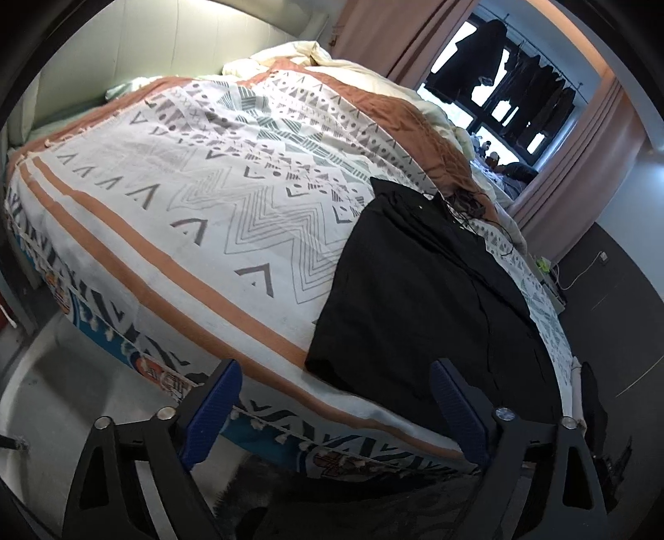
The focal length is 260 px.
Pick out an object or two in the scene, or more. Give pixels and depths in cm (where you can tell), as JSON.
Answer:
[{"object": "crumpled duvet", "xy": [316, 62]}, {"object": "patterned bedspread", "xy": [216, 195], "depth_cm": 28.0}, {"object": "large black garment", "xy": [431, 299], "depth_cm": 34.3}]

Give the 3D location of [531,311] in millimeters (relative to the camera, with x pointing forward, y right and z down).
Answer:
(667, 667, 78)

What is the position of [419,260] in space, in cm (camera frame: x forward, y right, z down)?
(40.6, 14.3, -4.7)

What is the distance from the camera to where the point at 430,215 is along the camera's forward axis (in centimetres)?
60.7

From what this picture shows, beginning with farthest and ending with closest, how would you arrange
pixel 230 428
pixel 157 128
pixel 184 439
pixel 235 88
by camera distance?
pixel 235 88 > pixel 157 128 > pixel 230 428 > pixel 184 439

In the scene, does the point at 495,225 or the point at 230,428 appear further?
the point at 495,225

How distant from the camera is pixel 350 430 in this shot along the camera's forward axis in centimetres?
21.9

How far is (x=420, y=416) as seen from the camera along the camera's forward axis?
22.1 centimetres

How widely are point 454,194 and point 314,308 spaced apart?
927mm

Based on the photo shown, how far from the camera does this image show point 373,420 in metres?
0.210

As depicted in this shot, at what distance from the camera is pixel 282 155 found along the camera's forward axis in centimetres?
49.8

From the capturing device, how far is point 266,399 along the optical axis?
0.203 metres

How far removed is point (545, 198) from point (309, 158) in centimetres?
187.8

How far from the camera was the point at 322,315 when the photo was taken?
0.775 ft

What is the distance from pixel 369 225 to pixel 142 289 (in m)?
0.334

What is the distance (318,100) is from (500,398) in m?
0.944

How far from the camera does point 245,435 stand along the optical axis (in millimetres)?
279

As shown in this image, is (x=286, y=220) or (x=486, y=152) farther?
(x=486, y=152)
